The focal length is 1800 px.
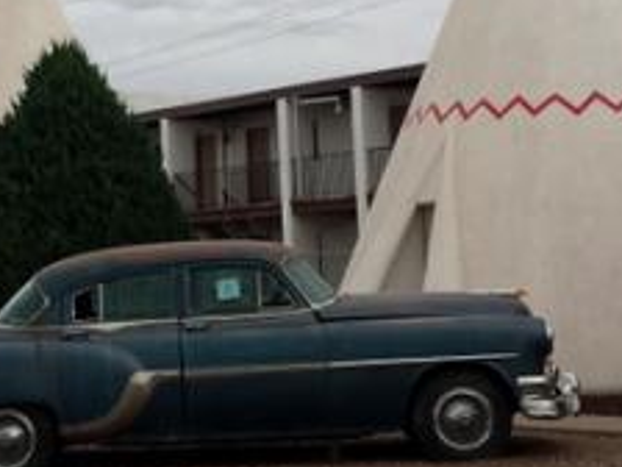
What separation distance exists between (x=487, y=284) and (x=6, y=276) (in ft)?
16.1

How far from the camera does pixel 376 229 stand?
57.7 feet

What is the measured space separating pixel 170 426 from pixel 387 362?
1.32m

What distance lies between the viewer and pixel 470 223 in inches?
669

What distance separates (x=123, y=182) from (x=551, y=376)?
8.48 m

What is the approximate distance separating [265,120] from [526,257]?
20.3 m

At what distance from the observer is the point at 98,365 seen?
34.5 feet

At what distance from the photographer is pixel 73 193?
720 inches

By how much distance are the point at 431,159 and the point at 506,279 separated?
1.48 meters

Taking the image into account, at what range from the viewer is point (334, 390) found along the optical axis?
10577mm

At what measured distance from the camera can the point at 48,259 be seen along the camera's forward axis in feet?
59.6

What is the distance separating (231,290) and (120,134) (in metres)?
8.24

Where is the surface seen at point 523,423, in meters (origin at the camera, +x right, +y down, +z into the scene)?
(1.52, 1.36, 13.32)

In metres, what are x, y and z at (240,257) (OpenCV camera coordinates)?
(-0.42, 0.14, 10.73)

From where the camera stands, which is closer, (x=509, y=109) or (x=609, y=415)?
(x=609, y=415)

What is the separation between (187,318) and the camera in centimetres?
1063

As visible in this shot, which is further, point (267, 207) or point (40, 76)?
point (267, 207)

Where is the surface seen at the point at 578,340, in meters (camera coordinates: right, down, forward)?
(2.34, 0.93, 16.28)

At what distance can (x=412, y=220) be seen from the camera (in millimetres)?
17497

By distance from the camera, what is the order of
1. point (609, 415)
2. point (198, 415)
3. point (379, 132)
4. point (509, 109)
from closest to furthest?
1. point (198, 415)
2. point (609, 415)
3. point (509, 109)
4. point (379, 132)

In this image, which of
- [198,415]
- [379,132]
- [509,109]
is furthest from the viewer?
[379,132]

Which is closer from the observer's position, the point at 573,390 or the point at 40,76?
the point at 573,390

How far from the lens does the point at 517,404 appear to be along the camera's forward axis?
10.7m
